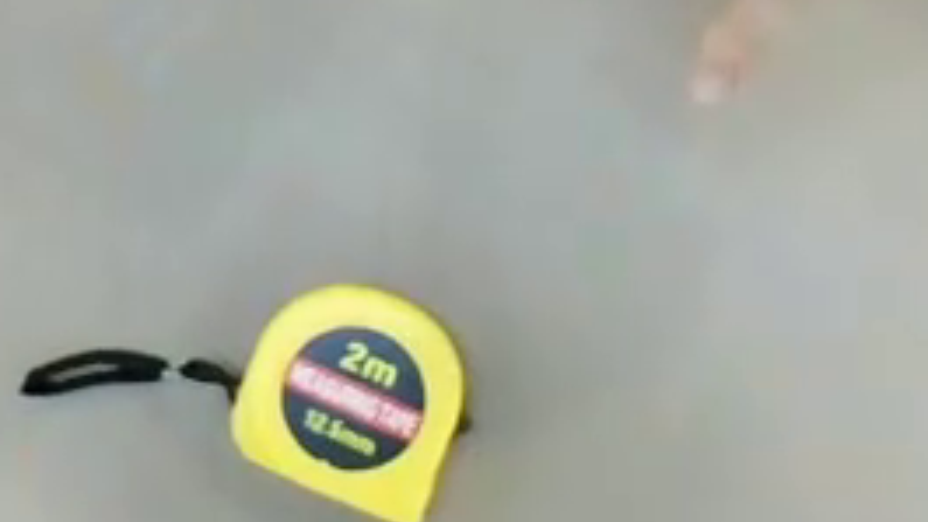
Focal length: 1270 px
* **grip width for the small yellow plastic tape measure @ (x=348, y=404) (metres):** 0.058
